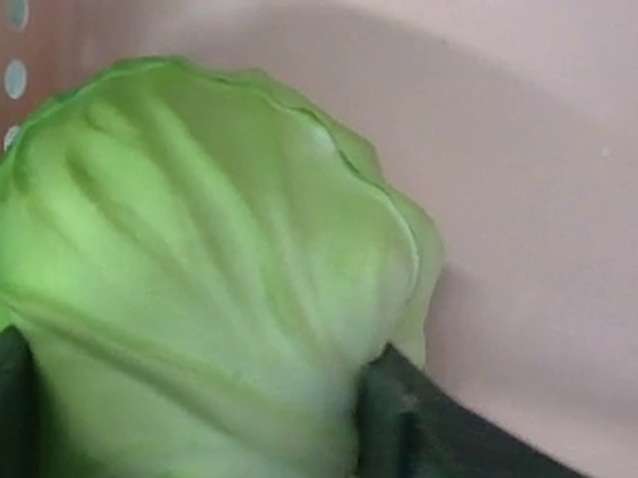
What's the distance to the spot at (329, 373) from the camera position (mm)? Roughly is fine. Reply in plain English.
The z-distance from the camera to the spot at (329, 373) is 124 millimetres.
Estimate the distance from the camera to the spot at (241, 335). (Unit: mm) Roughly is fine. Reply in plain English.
From the lens, the spot at (241, 335) is about 120 millimetres away.
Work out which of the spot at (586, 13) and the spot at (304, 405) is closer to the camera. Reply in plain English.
Between the spot at (586, 13) and the spot at (304, 405), the one closer to the camera is the spot at (304, 405).
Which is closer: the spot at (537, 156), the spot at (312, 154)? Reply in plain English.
For the spot at (537, 156) versus the spot at (312, 154), closer to the camera is the spot at (312, 154).
